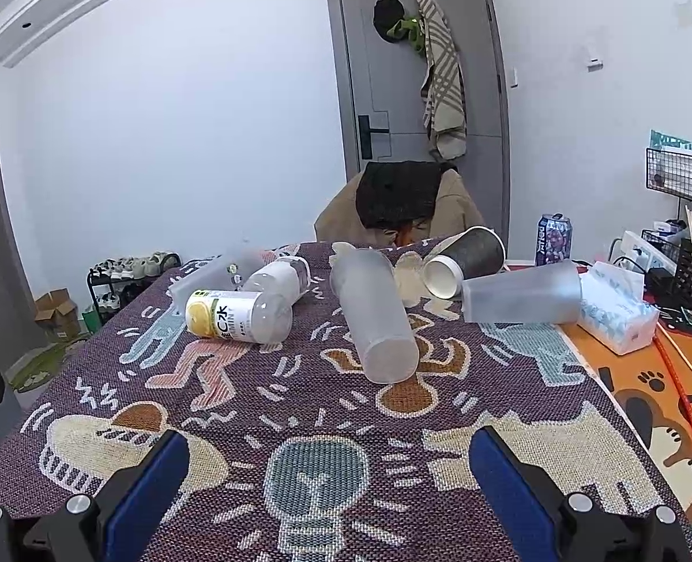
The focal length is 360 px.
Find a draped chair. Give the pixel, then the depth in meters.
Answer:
(403, 204), 1.094 meters

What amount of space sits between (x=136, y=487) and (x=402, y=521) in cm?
18.8

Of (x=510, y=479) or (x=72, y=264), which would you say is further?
(x=72, y=264)

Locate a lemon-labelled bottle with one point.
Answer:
[239, 317]

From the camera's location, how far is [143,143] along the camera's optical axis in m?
1.734

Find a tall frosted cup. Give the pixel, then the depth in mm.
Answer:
(380, 317), 353 mm

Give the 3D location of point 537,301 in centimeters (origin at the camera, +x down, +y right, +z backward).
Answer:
(1.9, 24.0, -39.6)

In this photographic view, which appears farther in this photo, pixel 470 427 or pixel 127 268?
pixel 127 268

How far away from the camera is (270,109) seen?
66.86 inches

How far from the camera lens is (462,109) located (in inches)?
60.76

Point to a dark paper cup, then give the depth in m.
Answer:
[466,259], 0.504 m

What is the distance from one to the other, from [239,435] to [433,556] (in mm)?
191

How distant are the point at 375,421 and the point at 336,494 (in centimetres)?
8.2

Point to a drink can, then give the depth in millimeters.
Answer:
[554,239], 532 millimeters

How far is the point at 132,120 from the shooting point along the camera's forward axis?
1.674 meters

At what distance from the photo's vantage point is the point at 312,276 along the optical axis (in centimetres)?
63.2

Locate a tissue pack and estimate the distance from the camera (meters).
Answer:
(616, 314), 0.344 meters

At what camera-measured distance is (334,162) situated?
5.919ft

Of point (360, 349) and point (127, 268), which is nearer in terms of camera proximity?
point (360, 349)

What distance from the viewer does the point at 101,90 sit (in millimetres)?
1579

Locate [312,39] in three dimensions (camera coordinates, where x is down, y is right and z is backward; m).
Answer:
(-1.292, -0.155, -1.553)

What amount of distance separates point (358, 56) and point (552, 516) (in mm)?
1959

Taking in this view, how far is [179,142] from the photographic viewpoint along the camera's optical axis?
174.5 cm
